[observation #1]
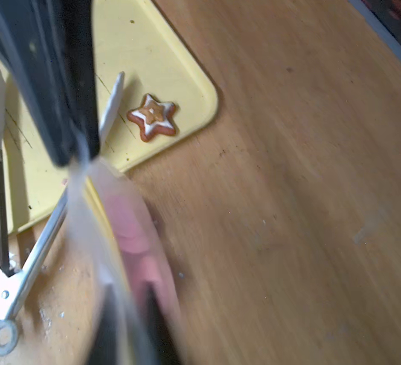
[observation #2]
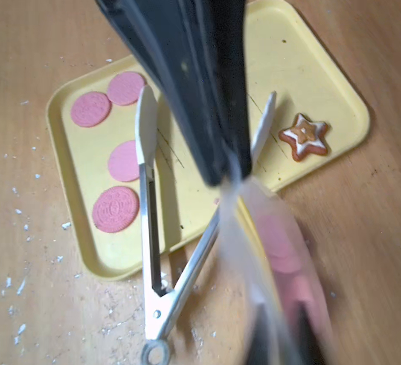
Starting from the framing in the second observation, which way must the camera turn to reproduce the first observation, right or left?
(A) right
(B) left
A
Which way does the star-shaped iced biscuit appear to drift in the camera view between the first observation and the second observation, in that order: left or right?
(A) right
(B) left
A
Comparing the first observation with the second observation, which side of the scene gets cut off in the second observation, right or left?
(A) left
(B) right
B
